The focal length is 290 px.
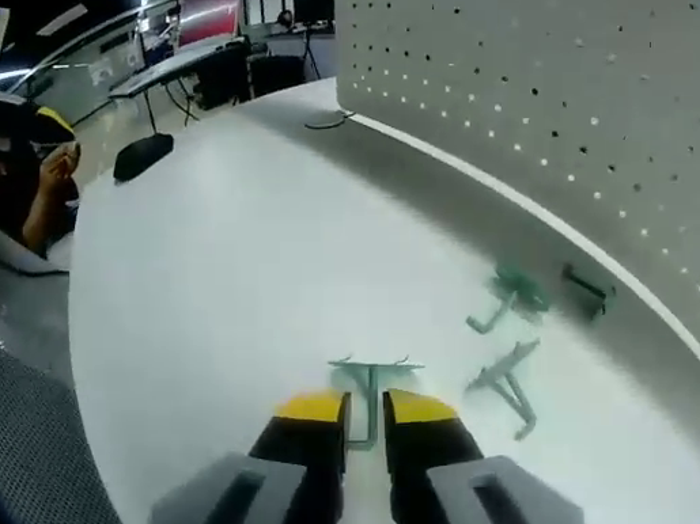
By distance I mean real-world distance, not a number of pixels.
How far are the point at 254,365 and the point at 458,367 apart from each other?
0.107m

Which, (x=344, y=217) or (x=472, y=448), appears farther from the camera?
(x=344, y=217)

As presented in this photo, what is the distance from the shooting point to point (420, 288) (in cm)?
16.9

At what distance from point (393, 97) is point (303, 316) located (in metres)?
0.243

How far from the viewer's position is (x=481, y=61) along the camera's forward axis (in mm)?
170

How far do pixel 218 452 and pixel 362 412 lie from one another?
0.249ft

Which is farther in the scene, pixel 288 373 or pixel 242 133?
pixel 242 133

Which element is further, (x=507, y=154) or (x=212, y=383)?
(x=507, y=154)

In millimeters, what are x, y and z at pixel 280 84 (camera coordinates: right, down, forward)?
(-635, -1573, 2157)

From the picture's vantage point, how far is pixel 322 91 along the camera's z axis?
43.7 cm

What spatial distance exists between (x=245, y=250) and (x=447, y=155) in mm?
218

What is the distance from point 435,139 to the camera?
0.846ft

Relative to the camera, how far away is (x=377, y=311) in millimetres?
159

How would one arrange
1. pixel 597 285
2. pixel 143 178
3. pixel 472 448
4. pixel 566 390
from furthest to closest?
1. pixel 143 178
2. pixel 597 285
3. pixel 566 390
4. pixel 472 448

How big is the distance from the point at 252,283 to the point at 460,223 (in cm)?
15.4

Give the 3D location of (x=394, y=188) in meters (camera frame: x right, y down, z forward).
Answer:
(0.038, -0.063, 0.235)

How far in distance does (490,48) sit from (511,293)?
187mm

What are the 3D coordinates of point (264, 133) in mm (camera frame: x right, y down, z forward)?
(-109, -160, 324)

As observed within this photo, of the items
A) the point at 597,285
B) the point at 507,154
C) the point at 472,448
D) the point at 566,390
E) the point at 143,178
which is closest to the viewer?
the point at 472,448

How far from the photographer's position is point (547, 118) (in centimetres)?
15.8

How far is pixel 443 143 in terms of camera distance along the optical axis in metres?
0.253

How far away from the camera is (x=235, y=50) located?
44.2 centimetres

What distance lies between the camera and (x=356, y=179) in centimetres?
24.5
